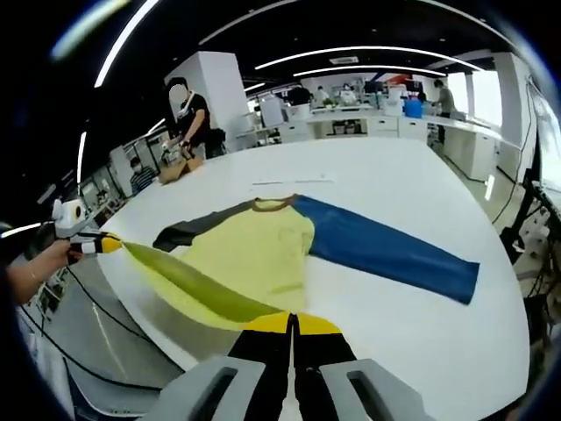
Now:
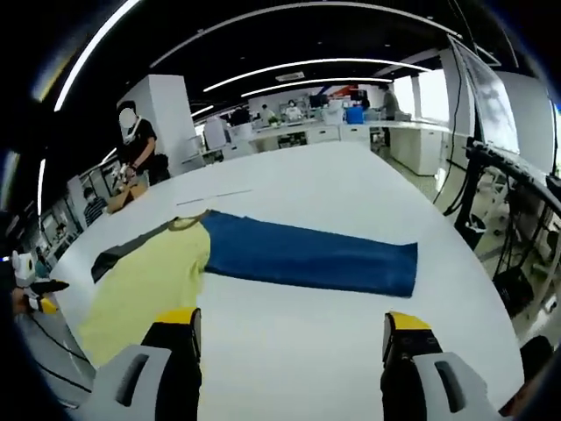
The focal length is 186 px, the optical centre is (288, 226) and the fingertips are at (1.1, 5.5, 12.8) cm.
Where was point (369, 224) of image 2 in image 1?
[435, 230]
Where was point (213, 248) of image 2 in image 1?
[316, 233]
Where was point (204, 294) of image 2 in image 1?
[310, 277]
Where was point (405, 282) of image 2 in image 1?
[466, 292]
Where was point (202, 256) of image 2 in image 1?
[304, 240]
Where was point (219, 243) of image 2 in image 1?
[321, 229]
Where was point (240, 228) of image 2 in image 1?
[338, 218]
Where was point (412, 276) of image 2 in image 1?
[472, 288]
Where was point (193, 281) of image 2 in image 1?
[297, 263]
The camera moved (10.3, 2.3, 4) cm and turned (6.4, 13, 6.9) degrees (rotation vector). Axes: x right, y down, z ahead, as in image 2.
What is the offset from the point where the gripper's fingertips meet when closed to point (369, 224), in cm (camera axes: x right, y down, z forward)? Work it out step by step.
In image 1: (435, 230)
Lens distortion: too large to triangulate
Depth by eye ≈ 29.2 cm
Right of the camera ≈ 13.5 cm
Down from the camera ≈ -0.3 cm
From the fingertips = (right, down, depth) − fingertips = (13.5, -0.3, 29.2) − (1.1, 5.5, 12.8) = (12.4, -5.8, 16.4) cm
Between the fingers? no
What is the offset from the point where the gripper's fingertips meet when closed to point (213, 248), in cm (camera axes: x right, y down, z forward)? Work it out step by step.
In image 1: (316, 233)
Lens distortion: too large to triangulate
Depth by eye ≈ 31.1 cm
Right of the camera ≈ -13.4 cm
Down from the camera ≈ 3.9 cm
From the fingertips = (right, down, depth) − fingertips = (-13.4, 3.9, 31.1) − (1.1, 5.5, 12.8) = (-14.5, -1.6, 18.3) cm
Between the fingers? no
